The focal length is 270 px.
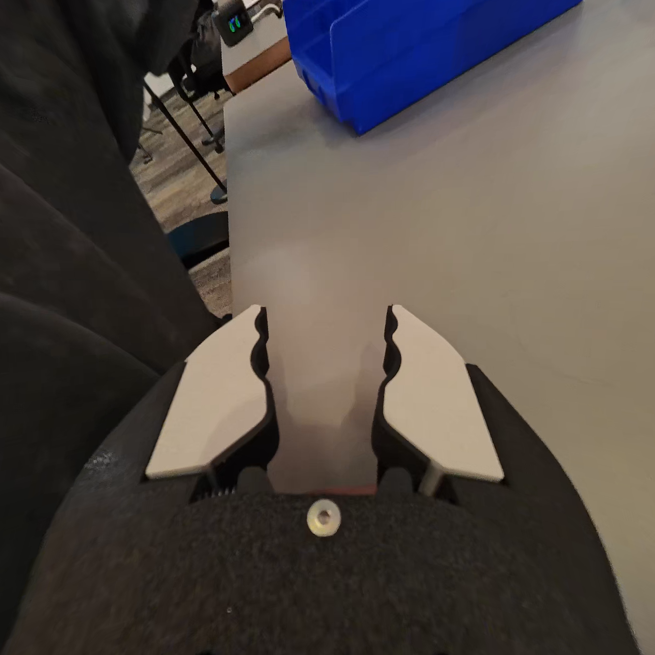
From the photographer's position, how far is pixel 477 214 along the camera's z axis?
21.8 centimetres

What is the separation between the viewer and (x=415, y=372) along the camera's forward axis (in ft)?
0.285

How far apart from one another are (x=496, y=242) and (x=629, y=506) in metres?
0.163

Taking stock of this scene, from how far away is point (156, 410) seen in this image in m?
0.073

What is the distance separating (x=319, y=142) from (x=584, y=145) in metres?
0.278

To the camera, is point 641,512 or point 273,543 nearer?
point 273,543

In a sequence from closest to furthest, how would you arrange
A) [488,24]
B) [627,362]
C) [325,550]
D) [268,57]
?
[325,550], [627,362], [488,24], [268,57]

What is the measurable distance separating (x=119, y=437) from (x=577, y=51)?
0.452 meters

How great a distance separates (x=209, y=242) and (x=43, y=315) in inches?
11.24

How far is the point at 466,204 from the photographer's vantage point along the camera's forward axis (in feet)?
0.745

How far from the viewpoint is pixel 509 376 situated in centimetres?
15.9

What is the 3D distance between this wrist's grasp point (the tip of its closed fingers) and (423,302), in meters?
0.091

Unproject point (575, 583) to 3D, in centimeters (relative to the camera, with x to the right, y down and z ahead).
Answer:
(4.1, 4.2, 4.5)

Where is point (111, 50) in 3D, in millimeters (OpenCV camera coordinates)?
(-208, -267, 265)

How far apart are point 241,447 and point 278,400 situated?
0.145 meters

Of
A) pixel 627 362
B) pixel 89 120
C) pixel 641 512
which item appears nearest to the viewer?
pixel 641 512

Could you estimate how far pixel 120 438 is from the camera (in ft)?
0.218

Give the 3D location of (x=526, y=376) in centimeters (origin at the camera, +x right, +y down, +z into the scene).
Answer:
(11.2, 2.8, 15.5)

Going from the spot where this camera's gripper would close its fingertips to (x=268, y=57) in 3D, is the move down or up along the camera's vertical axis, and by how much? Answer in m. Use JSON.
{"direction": "up", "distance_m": 0.542}

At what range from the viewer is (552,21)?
29.6cm

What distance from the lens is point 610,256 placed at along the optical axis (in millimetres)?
168

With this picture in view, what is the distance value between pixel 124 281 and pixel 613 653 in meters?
0.278

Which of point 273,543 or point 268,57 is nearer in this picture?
point 273,543

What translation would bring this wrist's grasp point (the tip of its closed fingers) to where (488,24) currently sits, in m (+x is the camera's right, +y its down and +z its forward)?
(0.165, -0.299, 0.137)

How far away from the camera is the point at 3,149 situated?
152 millimetres

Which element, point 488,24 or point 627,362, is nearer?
point 627,362

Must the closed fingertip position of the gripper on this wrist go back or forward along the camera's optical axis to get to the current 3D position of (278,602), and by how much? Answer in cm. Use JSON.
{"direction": "back", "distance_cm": 10.3}
